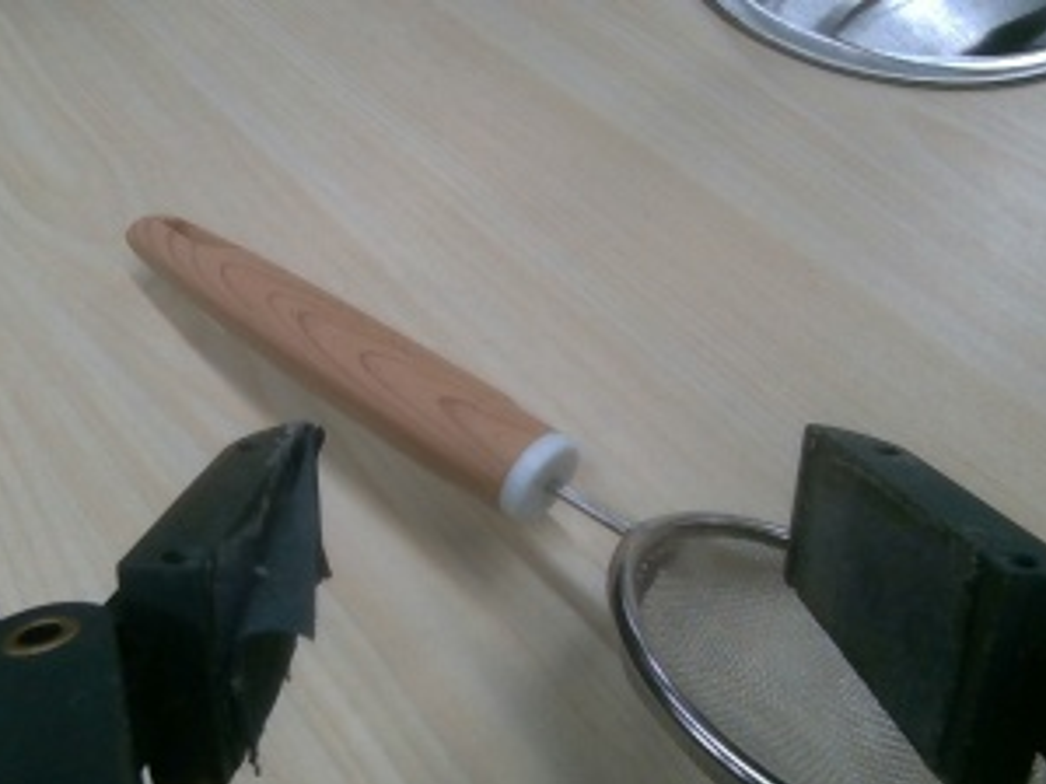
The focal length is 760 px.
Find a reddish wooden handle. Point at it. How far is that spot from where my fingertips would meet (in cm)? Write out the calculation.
Where the fingertips would meet: at (544, 478), depth ≈ 11.2 cm
Reddish wooden handle: at (348, 358), depth ≈ 14.3 cm
Ahead = object depth - fingertip depth = 14.3 - 11.2 = 3.1 cm
Right of the fingertips ≈ -3.4 cm
Down from the fingertips ≈ -2.0 cm
Distance = sqrt(ahead^2 + right^2 + down^2) = sqrt(3.1^2 + (-3.4)^2 + (-2.0)^2) = 5.0 cm
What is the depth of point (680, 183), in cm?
20.0
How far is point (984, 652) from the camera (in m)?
0.067
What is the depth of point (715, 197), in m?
0.198
